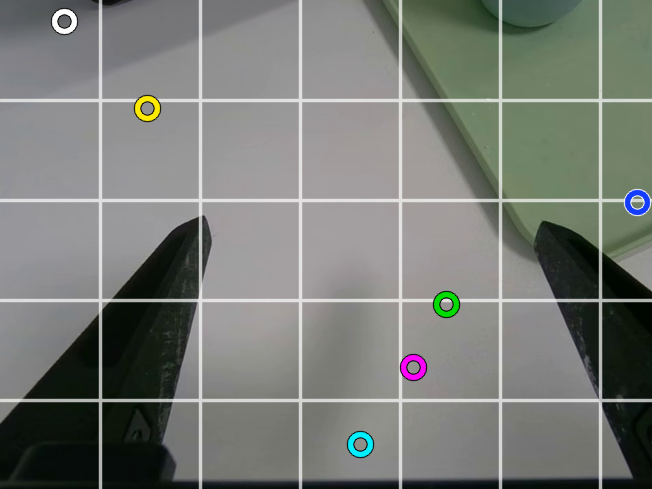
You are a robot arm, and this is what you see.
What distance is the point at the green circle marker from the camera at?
roughly 21.3 centimeters
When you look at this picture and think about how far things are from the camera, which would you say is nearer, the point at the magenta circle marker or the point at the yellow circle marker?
the point at the magenta circle marker
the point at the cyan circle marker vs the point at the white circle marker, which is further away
the point at the white circle marker
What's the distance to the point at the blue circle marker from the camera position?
roughly 21.9 centimeters
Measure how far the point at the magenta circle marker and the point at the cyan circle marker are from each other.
roughly 4.2 centimeters
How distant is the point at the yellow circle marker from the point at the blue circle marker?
roughly 27.5 centimeters
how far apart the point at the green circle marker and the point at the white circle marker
roughly 29.5 centimeters
